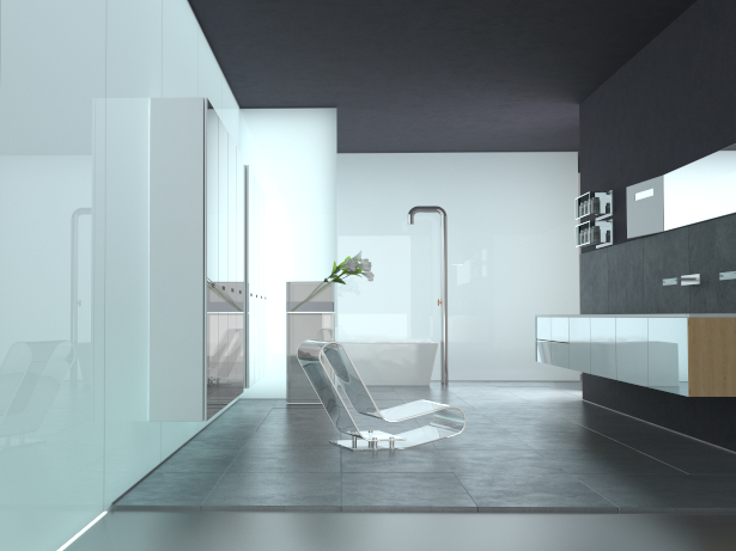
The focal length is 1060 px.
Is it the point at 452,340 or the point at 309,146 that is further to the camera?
the point at 452,340

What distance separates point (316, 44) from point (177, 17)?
2.37 meters

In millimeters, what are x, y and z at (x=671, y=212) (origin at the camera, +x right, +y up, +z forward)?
(2775, 581, 9915)

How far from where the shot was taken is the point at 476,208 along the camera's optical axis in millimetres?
17610

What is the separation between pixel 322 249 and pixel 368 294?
12.9ft

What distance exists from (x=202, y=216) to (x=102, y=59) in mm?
1663

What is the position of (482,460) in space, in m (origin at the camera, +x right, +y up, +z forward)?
(0.84, -1.37, 7.91)

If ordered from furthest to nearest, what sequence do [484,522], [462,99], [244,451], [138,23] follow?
1. [462,99]
2. [244,451]
3. [138,23]
4. [484,522]

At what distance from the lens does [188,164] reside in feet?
23.6

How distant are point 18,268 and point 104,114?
1811 millimetres

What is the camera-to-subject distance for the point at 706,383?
726cm

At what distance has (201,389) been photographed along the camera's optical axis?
7136mm

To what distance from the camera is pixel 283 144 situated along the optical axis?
13.7 metres

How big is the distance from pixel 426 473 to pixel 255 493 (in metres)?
1.36

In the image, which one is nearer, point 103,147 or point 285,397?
point 103,147

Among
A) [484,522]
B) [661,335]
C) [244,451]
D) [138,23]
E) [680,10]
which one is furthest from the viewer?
[680,10]

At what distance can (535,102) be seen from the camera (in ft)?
44.7

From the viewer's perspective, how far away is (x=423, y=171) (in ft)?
57.8

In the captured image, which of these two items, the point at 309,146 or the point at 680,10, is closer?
the point at 680,10

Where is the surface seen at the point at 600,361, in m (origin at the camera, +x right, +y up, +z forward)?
(2.08, -0.77, 9.68)

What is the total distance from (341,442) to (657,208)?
3894 millimetres

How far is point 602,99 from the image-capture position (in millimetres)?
12630

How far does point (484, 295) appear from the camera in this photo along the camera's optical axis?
692 inches
